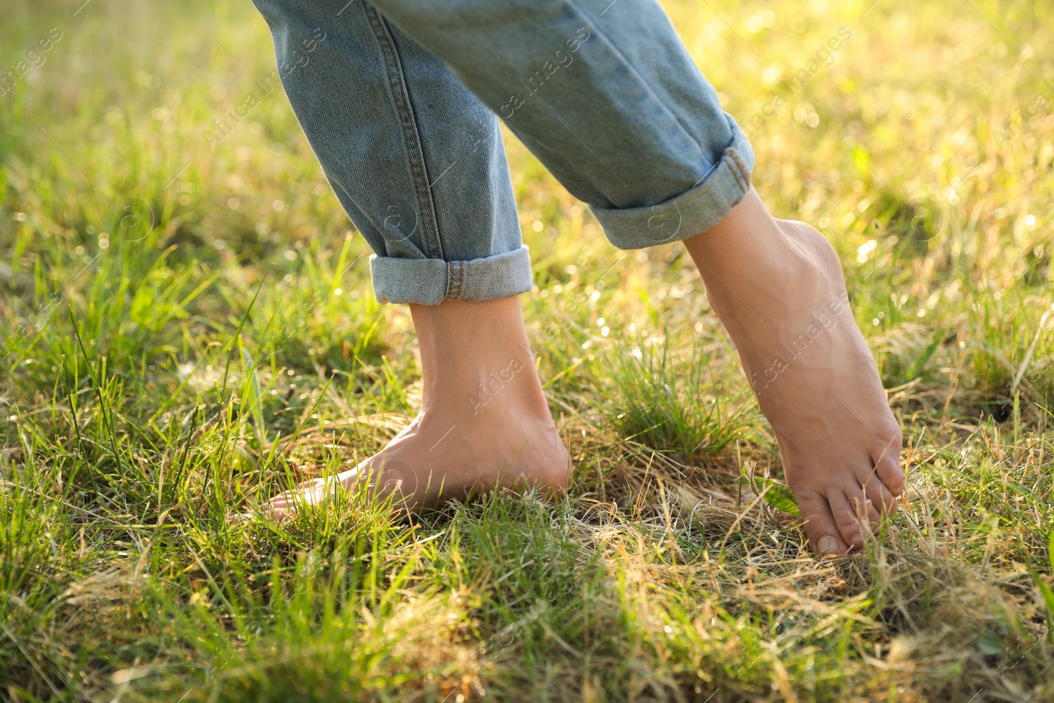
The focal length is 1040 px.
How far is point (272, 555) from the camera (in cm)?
86.1
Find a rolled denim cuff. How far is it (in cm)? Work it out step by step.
Position in the image: (685, 205)
Edges: (611, 242), (753, 165)
Size in pixels = √((753 - 611)² + (242 - 165)²) = 162 px
True size ≈ 12.0 cm
Depth = focal length · true size / size in pixels = 1040 · 12.0 / 162 = 77.0 cm
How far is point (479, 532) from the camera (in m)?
0.861
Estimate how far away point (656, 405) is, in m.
1.019
